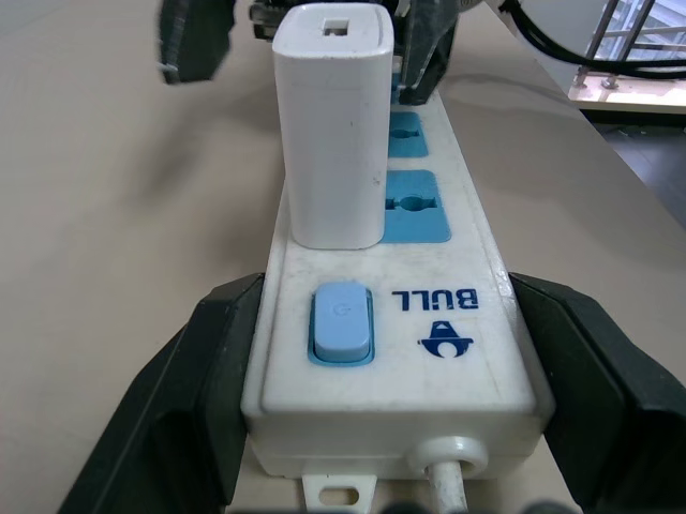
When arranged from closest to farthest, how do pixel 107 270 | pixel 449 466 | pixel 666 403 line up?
pixel 666 403 < pixel 449 466 < pixel 107 270

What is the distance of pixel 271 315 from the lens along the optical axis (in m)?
0.090

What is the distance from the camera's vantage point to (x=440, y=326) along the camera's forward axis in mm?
87

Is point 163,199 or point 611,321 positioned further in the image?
point 163,199

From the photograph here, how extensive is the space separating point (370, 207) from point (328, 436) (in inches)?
1.97

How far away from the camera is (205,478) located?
6.5 centimetres

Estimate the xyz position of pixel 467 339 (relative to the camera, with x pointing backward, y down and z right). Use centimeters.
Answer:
(-8.4, 1.6, 2.5)

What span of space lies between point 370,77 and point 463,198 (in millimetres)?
53

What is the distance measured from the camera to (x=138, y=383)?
0.211 ft

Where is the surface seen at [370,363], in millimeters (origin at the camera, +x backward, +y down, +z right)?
(-81, 20, 5)

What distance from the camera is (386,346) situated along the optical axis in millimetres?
84

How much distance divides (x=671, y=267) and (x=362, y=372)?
0.141m

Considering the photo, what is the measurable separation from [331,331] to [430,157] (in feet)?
0.262

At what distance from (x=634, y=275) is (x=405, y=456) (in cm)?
11.8

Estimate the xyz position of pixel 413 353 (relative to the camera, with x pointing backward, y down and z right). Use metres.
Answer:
(-0.083, 0.019, 0.014)

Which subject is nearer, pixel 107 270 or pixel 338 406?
pixel 338 406

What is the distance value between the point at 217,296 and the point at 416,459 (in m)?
0.051

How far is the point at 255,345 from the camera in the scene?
0.278 ft

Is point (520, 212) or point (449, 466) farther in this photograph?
point (520, 212)

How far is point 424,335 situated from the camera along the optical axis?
0.280 feet

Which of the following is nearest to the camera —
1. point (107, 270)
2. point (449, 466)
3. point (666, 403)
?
point (666, 403)

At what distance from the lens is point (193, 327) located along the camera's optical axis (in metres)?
0.075

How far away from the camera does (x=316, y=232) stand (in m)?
0.101
